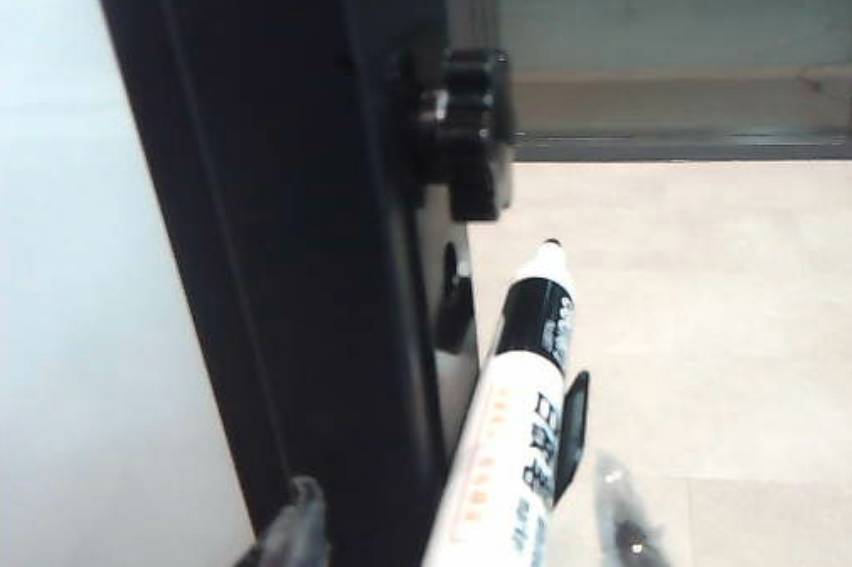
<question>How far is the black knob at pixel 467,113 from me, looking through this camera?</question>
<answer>About 3.6 inches</answer>
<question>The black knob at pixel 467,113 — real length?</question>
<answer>About 0.8 inches</answer>
